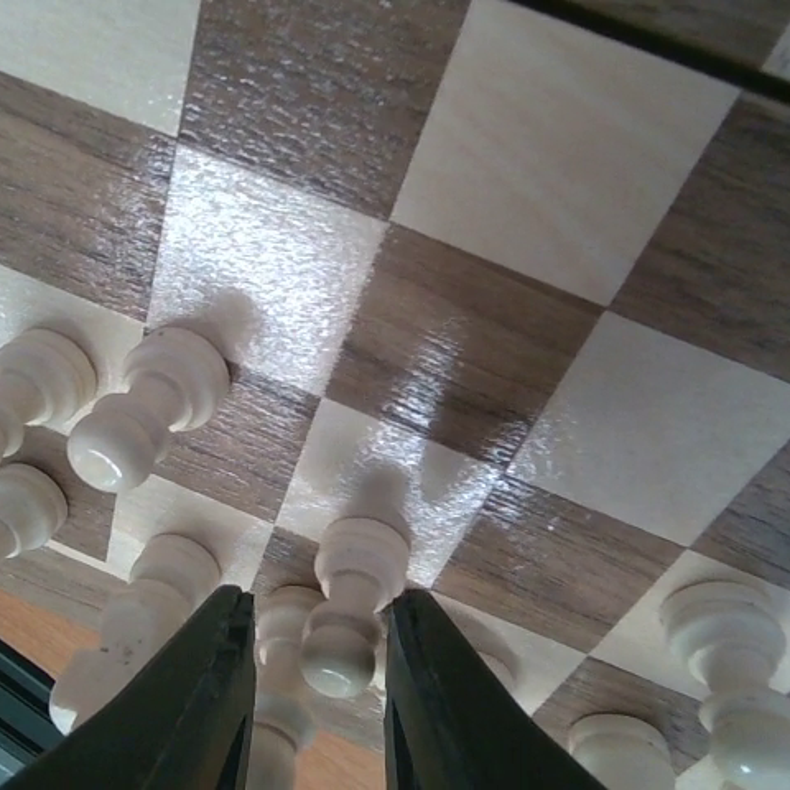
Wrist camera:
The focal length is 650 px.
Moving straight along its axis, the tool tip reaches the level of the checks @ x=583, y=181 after 1.0 cm.
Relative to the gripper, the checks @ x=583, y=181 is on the right.
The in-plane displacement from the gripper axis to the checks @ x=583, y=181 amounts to 3.0 cm right and 6.0 cm up.
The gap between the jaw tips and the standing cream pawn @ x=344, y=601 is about 0.6 cm.
